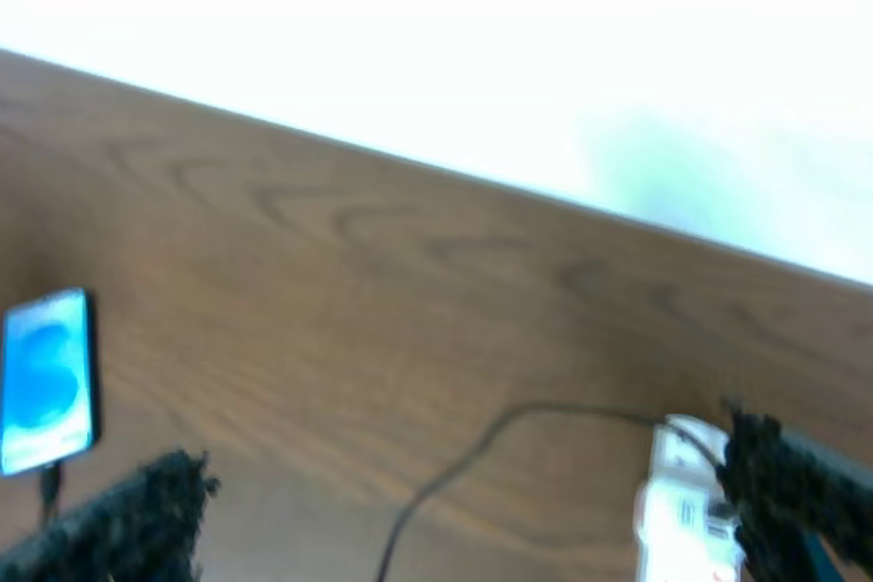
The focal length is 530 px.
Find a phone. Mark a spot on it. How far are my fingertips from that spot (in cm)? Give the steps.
Where the fingertips would meet: at (440, 480), depth ≈ 9.5 cm
Phone: at (49, 374), depth ≈ 45.6 cm
Forward = object depth - fingertip depth = 45.6 - 9.5 = 36.1 cm
Right of the fingertips ≈ -34.4 cm
Down from the fingertips ≈ 4.1 cm
Distance = √(forward² + right² + down²) = √(36.1² + (-34.4)² + 4.1²) = 50.0 cm
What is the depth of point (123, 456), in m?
0.43
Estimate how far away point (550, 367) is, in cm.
47.7
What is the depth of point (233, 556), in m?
0.40
